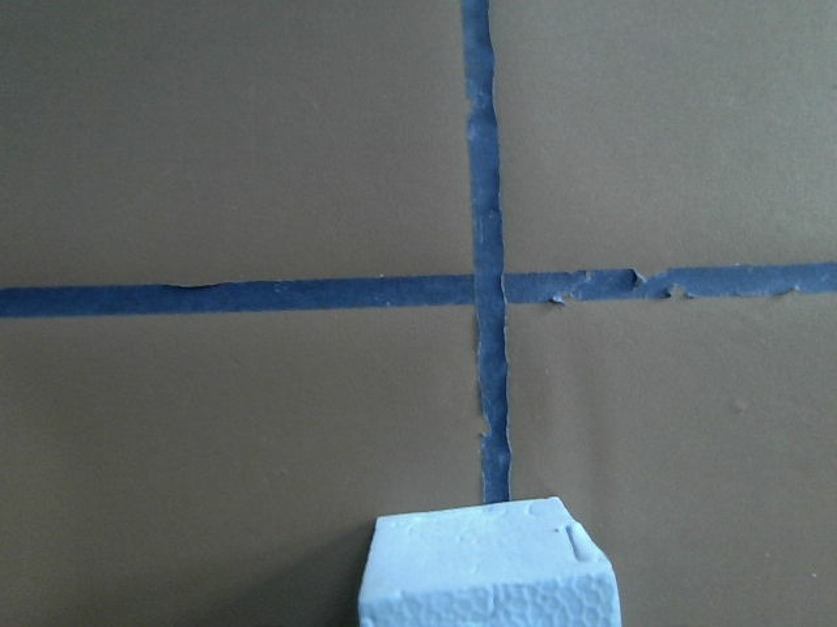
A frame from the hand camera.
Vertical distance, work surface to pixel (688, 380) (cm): 0.0
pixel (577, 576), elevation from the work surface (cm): 6.0
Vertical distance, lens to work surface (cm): 19.6
